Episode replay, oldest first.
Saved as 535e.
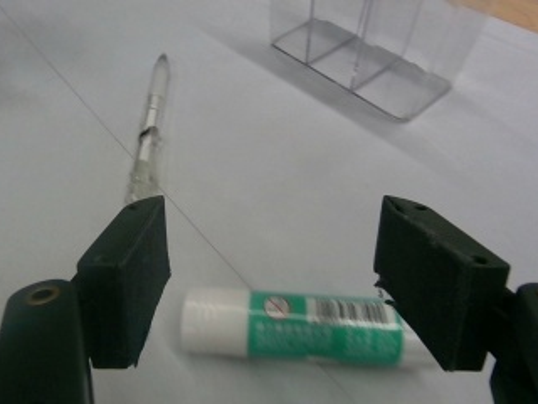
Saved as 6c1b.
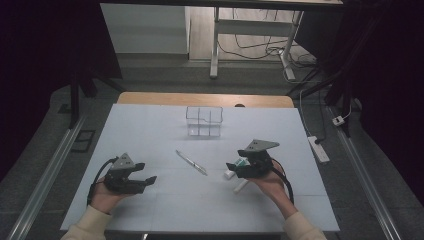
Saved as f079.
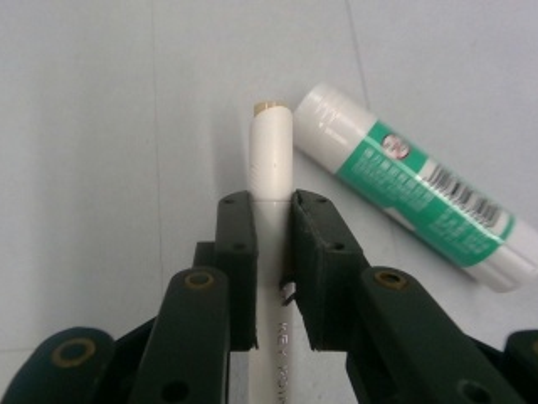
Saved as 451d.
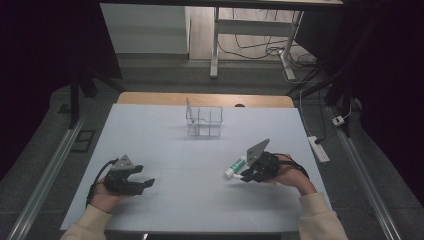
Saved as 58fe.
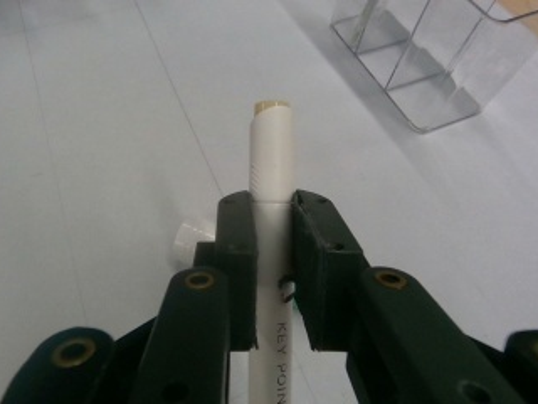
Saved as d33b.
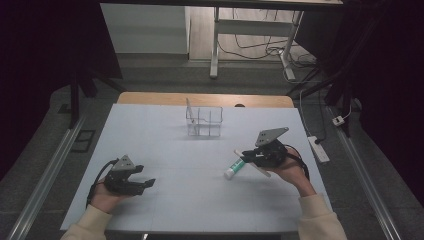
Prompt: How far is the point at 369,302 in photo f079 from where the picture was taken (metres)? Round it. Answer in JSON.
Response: {"answer_m": 0.07}

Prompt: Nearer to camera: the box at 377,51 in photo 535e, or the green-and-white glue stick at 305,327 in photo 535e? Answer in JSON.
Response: {"answer": "green-and-white glue stick"}

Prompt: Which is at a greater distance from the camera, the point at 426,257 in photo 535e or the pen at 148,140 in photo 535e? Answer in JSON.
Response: {"answer": "pen at 148,140 in photo 535e"}

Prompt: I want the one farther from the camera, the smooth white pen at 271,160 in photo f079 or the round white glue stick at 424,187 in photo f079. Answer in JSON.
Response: {"answer": "round white glue stick"}

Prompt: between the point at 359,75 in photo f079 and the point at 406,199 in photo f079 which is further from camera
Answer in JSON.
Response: {"answer": "point at 359,75 in photo f079"}

